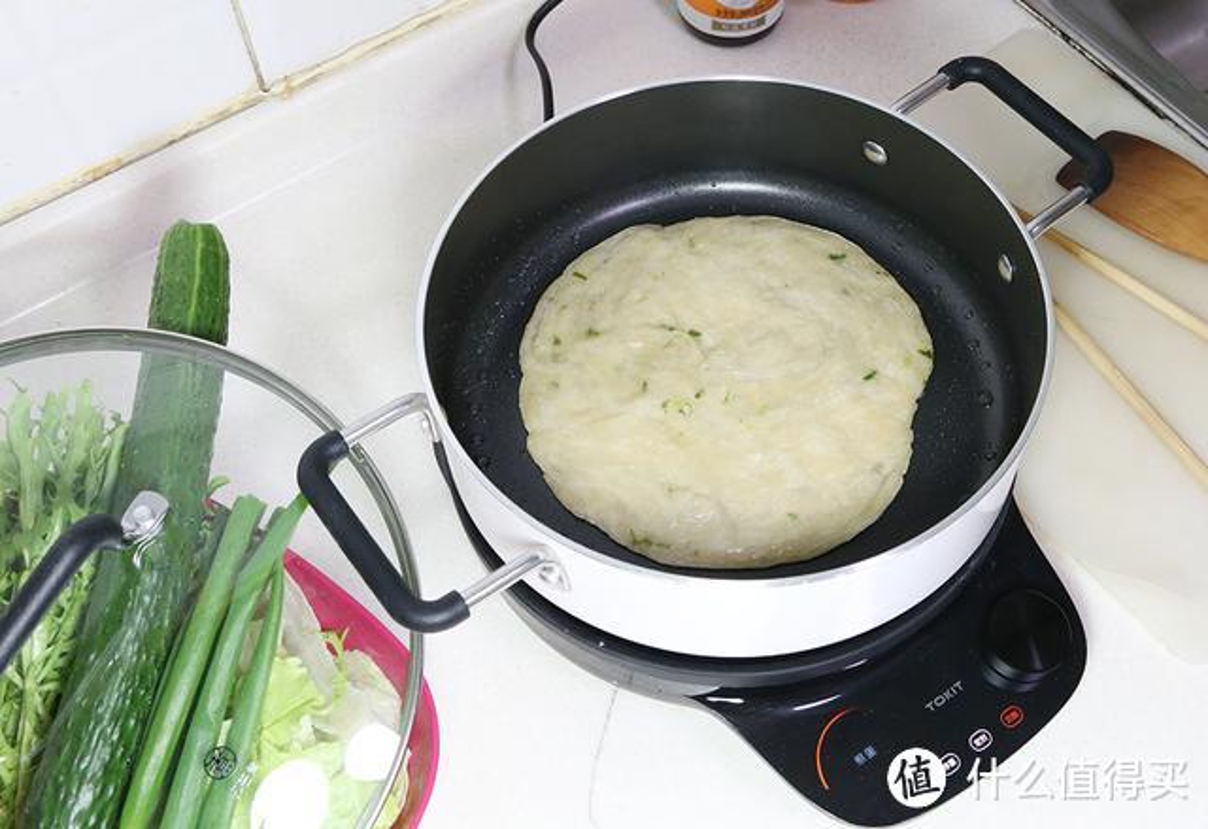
Does the frying pan at [689, 182] have a width larger than 20 centimeters? Return a boolean.
true

I'd like the distance from the camera to the black pan handle grip at [367, 544]. [centimeters] Just the number.
90.4

Compute the real length of the black pan handle grip at [367, 544]. [centimeters] Just the number.
9.6

How far does the frying pan at [689, 182] extend at its longest in centimeters? Just the number.
44.0

